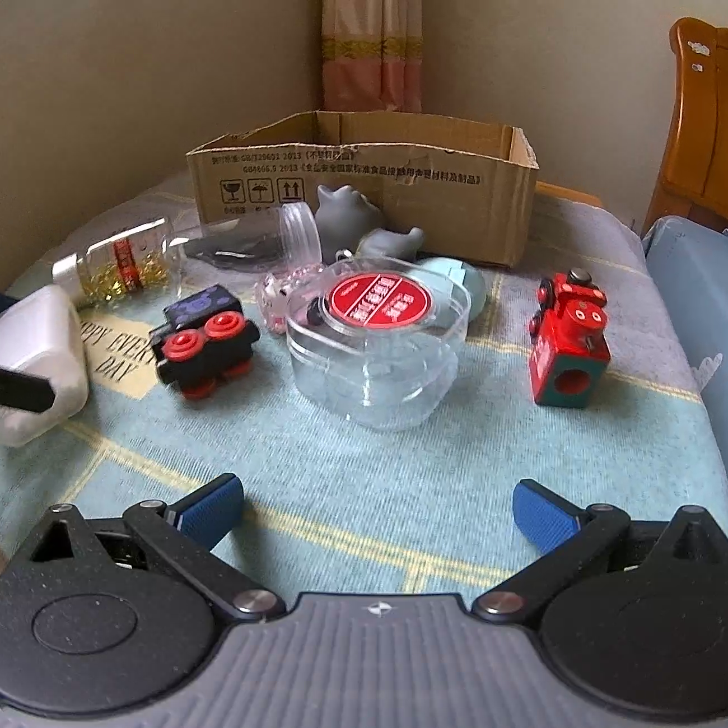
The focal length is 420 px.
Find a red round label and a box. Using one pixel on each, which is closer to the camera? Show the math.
Red round label: at (364, 299), depth ≈ 17.9 cm
Box: at (460, 180), depth ≈ 23.8 cm
Comparison: 17.9 < 23.8
Closer to the camera: red round label
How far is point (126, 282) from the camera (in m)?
0.241
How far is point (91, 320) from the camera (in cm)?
23.6
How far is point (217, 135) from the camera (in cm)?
59.4
